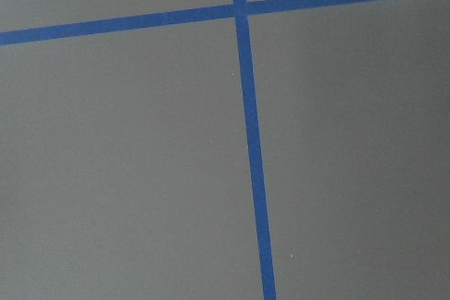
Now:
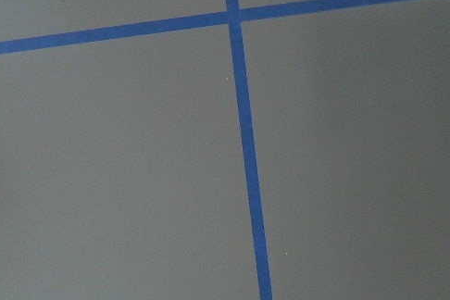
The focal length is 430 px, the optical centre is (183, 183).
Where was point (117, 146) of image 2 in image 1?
[118, 144]
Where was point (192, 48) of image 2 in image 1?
[197, 42]
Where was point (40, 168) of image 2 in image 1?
[37, 166]
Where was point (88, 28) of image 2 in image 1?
[88, 20]
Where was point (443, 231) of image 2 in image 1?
out of view
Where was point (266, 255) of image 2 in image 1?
[271, 256]
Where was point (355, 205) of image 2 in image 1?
[362, 206]
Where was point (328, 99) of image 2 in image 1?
[337, 97]
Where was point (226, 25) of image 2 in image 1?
[233, 18]
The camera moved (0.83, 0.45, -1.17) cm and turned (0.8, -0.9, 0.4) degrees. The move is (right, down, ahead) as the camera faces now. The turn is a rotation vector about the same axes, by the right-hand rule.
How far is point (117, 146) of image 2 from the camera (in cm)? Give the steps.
Match in image 1: (118, 144)
Lens distortion: small
Without the rotation = (118, 144) rotated by (-0.8, 0.9, -0.4) degrees = (125, 151)
Shift in x = 125 - 117 = 8 px, too small to triangulate
Depth by eye ≈ 35.7 cm
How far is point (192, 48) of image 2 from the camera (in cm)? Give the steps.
Match in image 1: (197, 42)
Lens distortion: small
Without the rotation = (197, 42) rotated by (-0.8, 0.9, -0.4) degrees = (203, 48)
Shift in x = 203 - 192 = 11 px
Pixels from centre = 203 - 183 = 20 px
Depth = (focal length × move right - pixels from centre × move ahead) / shift = (430 × 0.83 - 20 × (-1.17)) / 11 = (356.9 - (-23.4)) / 11 = 380.3 / 11 = 34.6 cm
